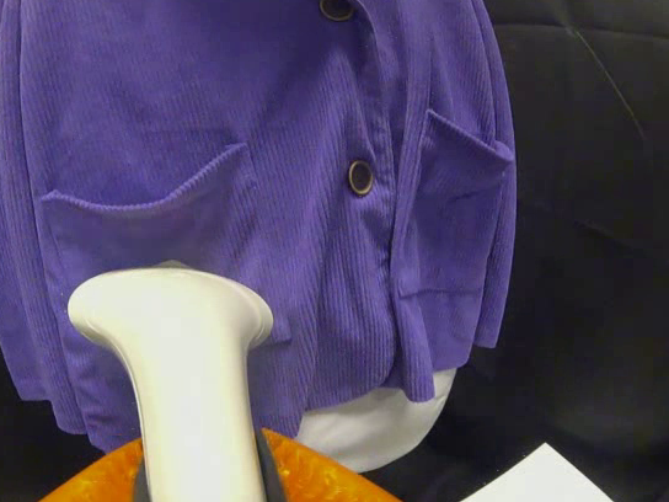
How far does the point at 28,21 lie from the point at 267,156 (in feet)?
0.57

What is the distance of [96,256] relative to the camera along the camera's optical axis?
0.20m

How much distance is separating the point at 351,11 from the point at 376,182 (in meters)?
0.13

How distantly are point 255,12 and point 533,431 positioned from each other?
84.1cm

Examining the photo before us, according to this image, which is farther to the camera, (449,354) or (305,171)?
(449,354)

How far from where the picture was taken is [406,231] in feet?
0.92

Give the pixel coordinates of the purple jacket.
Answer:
(224, 161)

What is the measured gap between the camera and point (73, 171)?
18.4 cm

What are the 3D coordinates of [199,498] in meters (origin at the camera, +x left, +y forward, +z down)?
(0.031, 0.087, 0.079)

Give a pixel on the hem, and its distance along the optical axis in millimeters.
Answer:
(363, 377), 279 millimeters

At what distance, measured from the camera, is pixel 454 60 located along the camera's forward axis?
0.887ft

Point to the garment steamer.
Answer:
[188, 446]

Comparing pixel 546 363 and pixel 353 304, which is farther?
pixel 546 363

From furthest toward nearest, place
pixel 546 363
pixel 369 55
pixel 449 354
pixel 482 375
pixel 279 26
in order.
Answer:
pixel 482 375, pixel 546 363, pixel 449 354, pixel 369 55, pixel 279 26

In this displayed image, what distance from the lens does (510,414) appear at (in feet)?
2.29

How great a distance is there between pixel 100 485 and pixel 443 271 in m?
0.29

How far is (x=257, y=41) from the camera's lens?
0.20 metres

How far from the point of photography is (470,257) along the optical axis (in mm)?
329

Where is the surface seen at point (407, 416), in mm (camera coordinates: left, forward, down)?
(-78, 347, 172)

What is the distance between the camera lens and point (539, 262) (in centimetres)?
67.1
